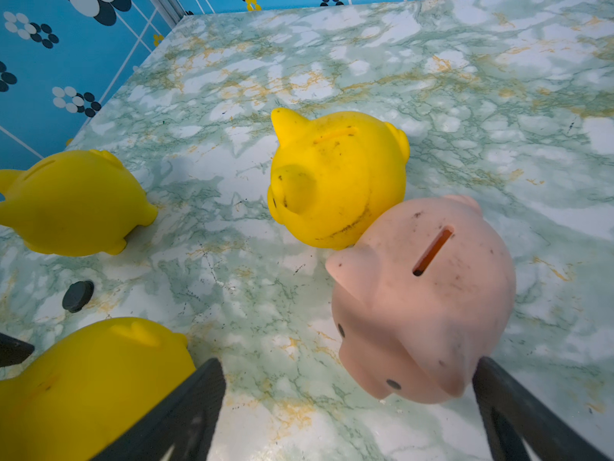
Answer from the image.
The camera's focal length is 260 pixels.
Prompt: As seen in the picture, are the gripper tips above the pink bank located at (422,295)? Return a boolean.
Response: false

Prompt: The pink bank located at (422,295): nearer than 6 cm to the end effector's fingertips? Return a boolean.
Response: true

